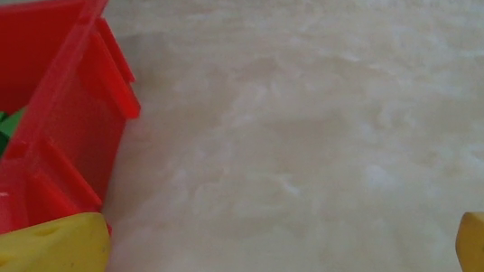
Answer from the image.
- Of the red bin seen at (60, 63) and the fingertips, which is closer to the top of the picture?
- The red bin seen at (60, 63) is closer to the top edge than the fingertips.
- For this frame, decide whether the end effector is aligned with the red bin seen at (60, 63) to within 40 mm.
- No.
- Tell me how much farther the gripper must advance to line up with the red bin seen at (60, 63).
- 88 mm ahead.
